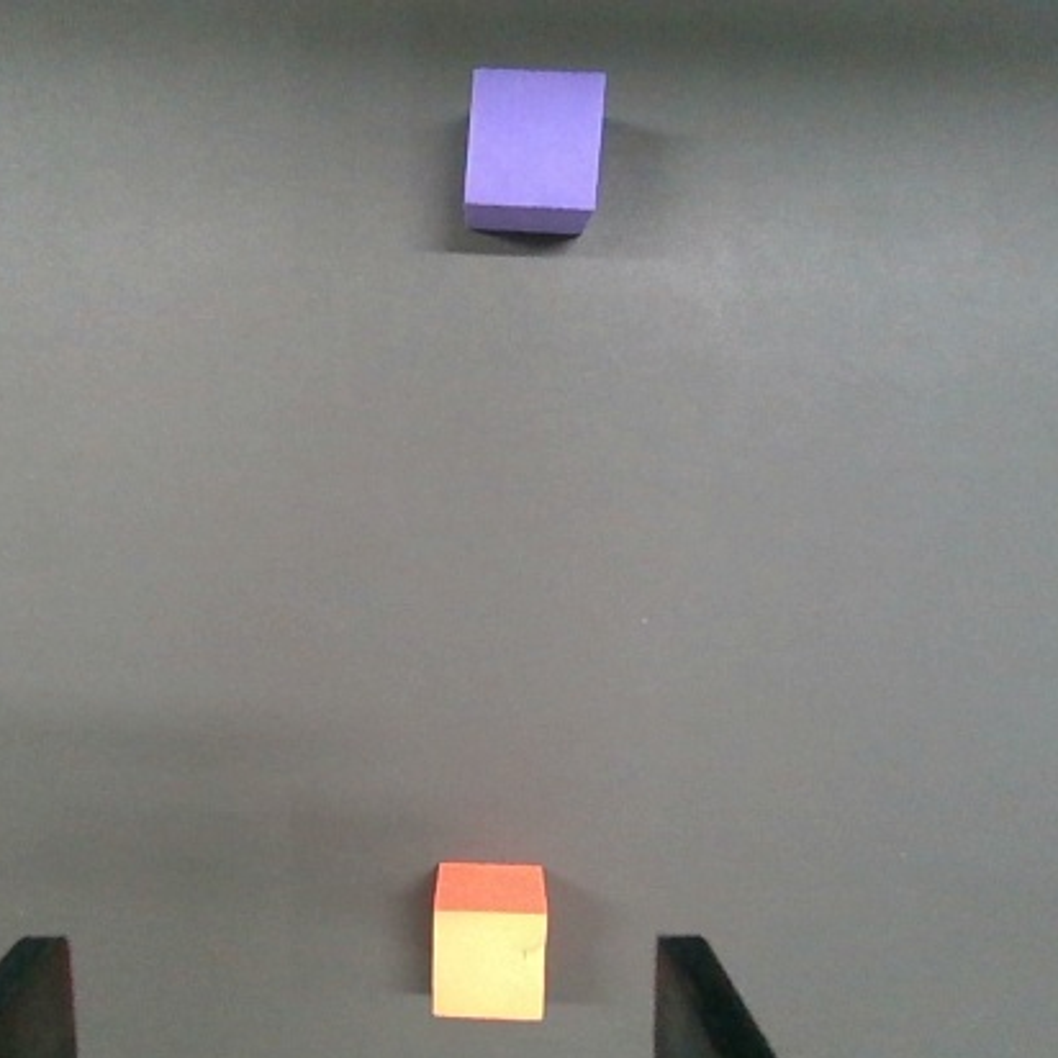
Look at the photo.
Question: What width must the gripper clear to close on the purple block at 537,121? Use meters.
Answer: About 0.062m.

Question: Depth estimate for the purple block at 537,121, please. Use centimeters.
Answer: About 45.4cm.

